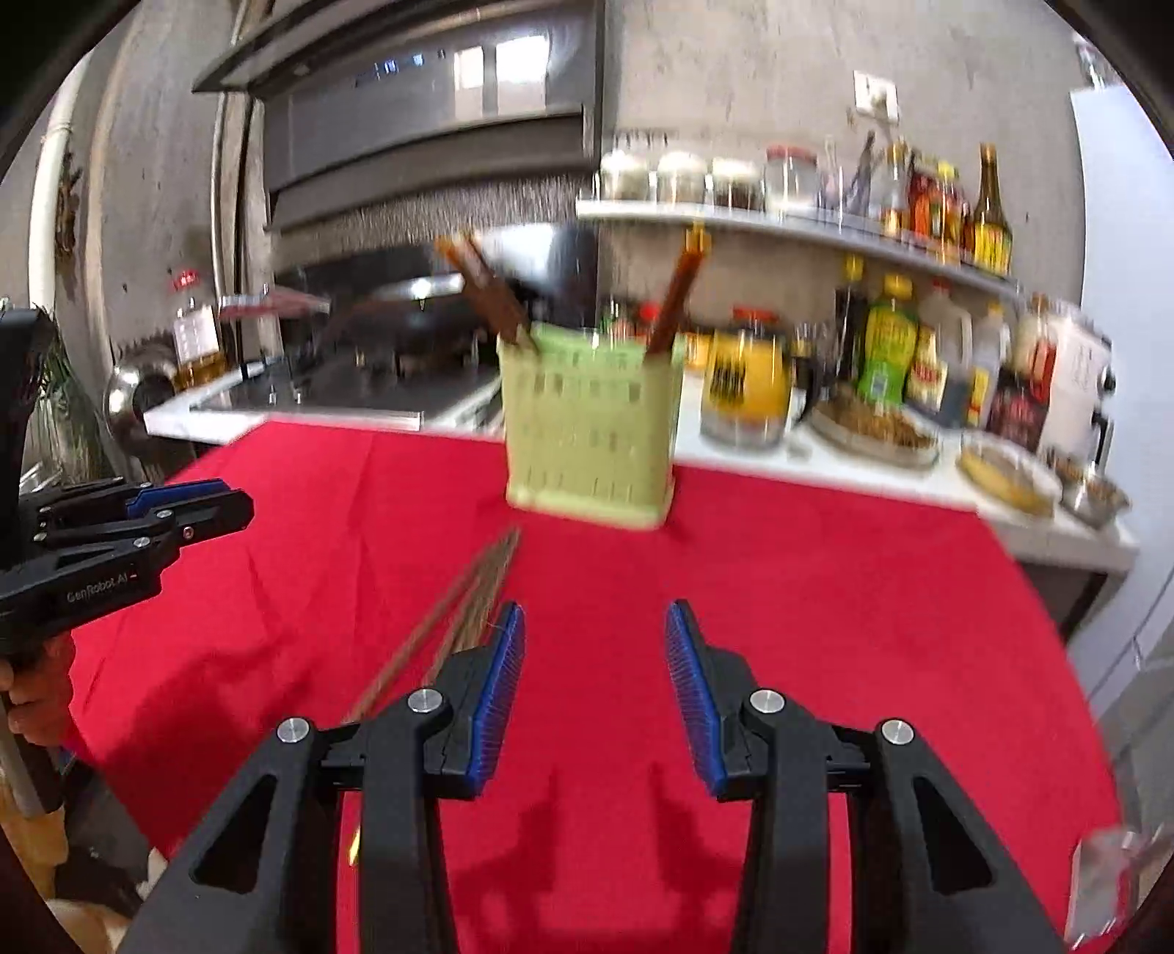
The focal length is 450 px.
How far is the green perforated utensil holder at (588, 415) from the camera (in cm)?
35.3
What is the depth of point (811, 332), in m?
0.68
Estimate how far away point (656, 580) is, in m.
0.31
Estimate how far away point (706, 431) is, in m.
0.52
